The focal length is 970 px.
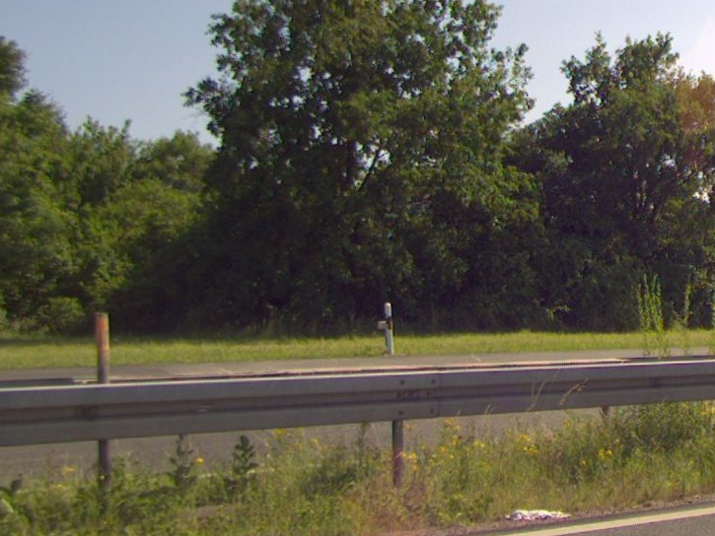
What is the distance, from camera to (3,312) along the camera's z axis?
1325 inches

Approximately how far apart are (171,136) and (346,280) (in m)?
22.9

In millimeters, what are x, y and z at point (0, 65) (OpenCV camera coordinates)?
(-10358, -5883, 32824)

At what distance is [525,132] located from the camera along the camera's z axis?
108ft

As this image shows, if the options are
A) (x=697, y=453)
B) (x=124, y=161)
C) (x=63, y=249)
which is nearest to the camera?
(x=697, y=453)

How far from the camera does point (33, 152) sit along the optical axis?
33.3 metres

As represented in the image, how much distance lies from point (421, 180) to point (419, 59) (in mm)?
3597

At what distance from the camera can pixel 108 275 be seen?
3466 centimetres

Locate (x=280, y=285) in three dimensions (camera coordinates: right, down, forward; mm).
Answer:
(-2097, 495, 29755)

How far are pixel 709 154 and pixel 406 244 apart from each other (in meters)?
10.4

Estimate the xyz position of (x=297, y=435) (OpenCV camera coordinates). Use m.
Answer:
(-0.41, 1.18, 7.47)

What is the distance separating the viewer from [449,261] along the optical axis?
28705 mm

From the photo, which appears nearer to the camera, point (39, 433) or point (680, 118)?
point (39, 433)

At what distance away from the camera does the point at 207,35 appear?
107 feet

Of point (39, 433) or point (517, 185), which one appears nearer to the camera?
point (39, 433)

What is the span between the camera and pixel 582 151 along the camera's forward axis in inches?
1355

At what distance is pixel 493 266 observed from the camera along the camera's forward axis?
29283 mm

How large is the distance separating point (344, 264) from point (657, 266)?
10570mm

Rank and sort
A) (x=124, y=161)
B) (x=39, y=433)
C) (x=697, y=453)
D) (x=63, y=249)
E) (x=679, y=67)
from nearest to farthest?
(x=39, y=433) → (x=697, y=453) → (x=63, y=249) → (x=679, y=67) → (x=124, y=161)

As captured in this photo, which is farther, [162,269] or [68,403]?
[162,269]

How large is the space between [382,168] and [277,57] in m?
4.06

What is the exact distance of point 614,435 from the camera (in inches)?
315

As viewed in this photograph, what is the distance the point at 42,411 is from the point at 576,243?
25246 millimetres
